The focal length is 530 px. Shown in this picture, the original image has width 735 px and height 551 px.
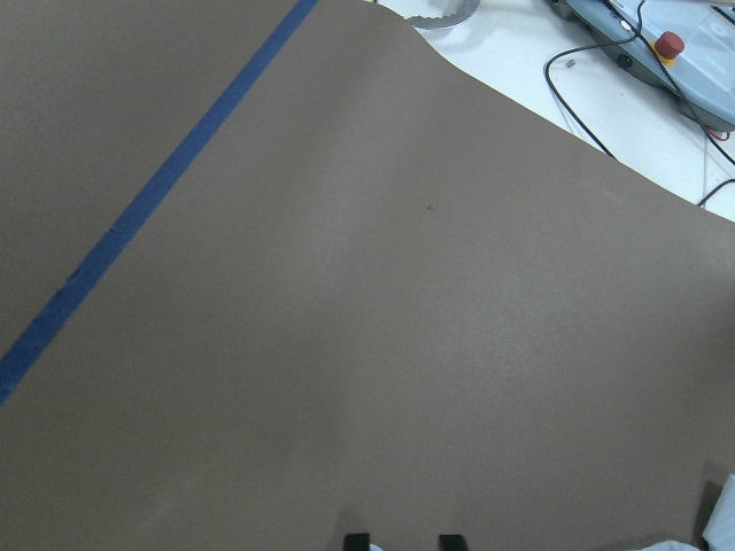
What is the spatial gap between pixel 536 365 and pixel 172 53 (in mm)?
248

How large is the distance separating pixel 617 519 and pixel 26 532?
0.242 meters

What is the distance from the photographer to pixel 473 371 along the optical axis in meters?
0.257

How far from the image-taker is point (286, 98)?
0.292m

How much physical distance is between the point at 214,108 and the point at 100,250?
0.316 feet

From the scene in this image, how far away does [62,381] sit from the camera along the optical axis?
19.8 cm

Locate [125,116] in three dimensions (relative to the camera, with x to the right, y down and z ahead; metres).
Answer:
(-0.115, -0.077, 0.254)

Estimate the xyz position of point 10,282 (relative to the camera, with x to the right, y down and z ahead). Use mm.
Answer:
(-138, 2, 206)

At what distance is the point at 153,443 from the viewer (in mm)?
199

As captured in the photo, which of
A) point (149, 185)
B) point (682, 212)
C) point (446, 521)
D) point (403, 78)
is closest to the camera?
point (446, 521)

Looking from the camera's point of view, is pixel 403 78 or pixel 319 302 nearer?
pixel 319 302

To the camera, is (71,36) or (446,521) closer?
(446,521)

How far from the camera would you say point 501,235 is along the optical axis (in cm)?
30.0

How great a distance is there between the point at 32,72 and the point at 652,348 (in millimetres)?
349

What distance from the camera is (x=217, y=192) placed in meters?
0.253

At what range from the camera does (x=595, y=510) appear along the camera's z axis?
0.246 m

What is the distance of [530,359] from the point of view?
27.1cm

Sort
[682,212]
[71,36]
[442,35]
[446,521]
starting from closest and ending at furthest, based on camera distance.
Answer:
[446,521] < [71,36] < [682,212] < [442,35]

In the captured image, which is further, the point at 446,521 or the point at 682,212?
the point at 682,212

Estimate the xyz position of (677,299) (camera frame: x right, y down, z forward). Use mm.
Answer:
(188, 12, 325)

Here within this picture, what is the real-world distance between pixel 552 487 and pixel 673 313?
14.4 cm

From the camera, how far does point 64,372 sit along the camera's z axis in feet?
0.653

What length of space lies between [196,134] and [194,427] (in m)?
0.141
